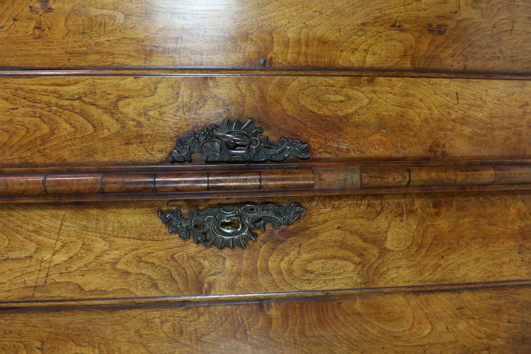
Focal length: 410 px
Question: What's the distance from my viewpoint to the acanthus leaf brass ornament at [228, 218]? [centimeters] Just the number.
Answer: 39.5

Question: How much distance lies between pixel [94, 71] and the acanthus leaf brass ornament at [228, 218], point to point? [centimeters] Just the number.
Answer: 18.5

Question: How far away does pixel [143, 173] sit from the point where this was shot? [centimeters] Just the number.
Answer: 37.6

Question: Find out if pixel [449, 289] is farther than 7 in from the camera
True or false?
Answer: true

